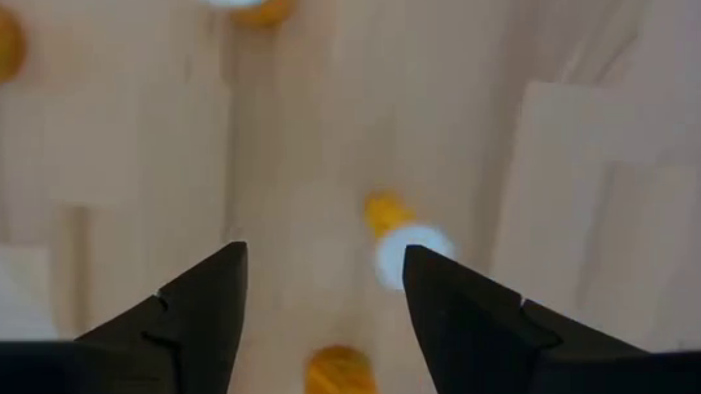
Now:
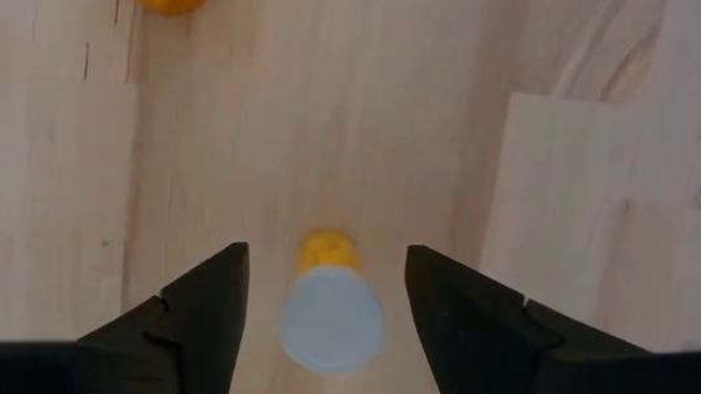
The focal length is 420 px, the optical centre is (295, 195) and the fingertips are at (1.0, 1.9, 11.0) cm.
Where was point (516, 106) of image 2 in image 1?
[532, 93]
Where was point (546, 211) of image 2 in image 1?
[555, 174]
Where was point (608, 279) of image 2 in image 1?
[603, 227]
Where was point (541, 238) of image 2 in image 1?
[551, 196]
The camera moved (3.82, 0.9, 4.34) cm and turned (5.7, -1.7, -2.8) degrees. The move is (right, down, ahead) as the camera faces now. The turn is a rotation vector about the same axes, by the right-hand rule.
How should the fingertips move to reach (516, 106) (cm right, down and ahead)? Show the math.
In image 1: (532, 93)
Lens distortion: small
Corrected for the turn = (532, 93) rotated by (-5.7, 1.7, 2.8) degrees = (548, 147)
Shift in y = 147 − 106 = 41 px
Pixels from centre = 147 − 195 = -48 px
Depth = (focal length × move down − pixels from centre × move ahead) / shift = (420 × 0.9 − (-48) × 4.34) / 41 = (378 − (-208.32)) / 41 = 586.32 / 41 = 14.3 cm
Right of the camera = (x − centre x) × depth / focal length = (516 − 295) × 14.3 / 420 = 7.5 cm
Down from the camera = (y − centre y) × depth / focal length = (106 − 195) × 14.3 / 420 = -3.0 cm
Offset = (right, down, depth) − fingertips = (7.5, -3.0, 14.3) − (1.0, 1.9, 11.0) = (6.5, -4.9, 3.3) cm
Between the fingers? no
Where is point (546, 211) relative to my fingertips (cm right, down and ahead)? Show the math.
In image 1: (555, 174)
Lens distortion: small
Corrected for the turn = (555, 174) rotated by (-5.7, 1.7, 2.8) degrees = (573, 229)
Shift in x = 573 − 546 = 27 px
Pixels from centre = 573 − 295 = 278 px
Depth = (focal length × move right − pixels from centre × move ahead) / shift = (420 × 3.82 − 278 × 4.34) / 27 = (1604.4 − 1206.52) / 27 = 397.88 / 27 = 14.7 cm
Right of the camera = (x − centre x) × depth / focal length = (546 − 295) × 14.7 / 420 = 8.8 cm
Down from the camera = (y − centre y) × depth / focal length = (211 − 195) × 14.7 / 420 = 0.6 cm
Offset = (right, down, depth) − fingertips = (8.8, 0.6, 14.7) − (1.0, 1.9, 11.0) = (7.8, -1.3, 3.7) cm
Between the fingers? no
